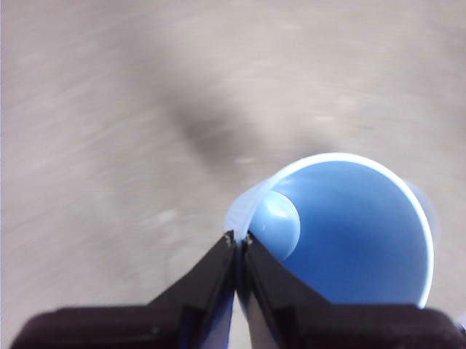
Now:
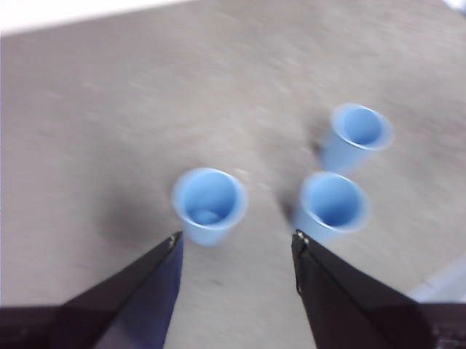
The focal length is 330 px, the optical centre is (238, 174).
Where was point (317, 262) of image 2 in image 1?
on the gripper
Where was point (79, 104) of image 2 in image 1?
[30, 87]
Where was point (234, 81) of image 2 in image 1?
[229, 22]
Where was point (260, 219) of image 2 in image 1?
hidden
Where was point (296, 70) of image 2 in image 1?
out of view
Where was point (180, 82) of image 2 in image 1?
[157, 34]
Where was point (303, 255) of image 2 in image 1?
on the gripper
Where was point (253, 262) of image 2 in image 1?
hidden
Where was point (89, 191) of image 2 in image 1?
[60, 208]
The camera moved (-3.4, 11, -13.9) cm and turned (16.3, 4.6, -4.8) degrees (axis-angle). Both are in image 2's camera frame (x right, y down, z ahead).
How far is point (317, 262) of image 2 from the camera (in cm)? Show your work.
Same point in image 1: it moves with the camera, so can't triangulate
Depth by eye ≈ 10.1 cm
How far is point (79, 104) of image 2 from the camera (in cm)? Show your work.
Same point in image 1: (30, 87)
Lens distortion: small
Without the rotation = (30, 87) rotated by (-16.3, -4.6, 4.8) degrees = (5, 162)
Shift in x = 5 - 79 = -74 px
Pixels from centre = 5 - 238 = -233 px
Depth = (focal length · move right - pixels from centre · move ahead) / shift = (330 · (-3.4) - (-233) · (-13.9)) / (-74) = (-1122 - 3238.7) / (-74) = -4360.7 / (-74) = 58.9 cm
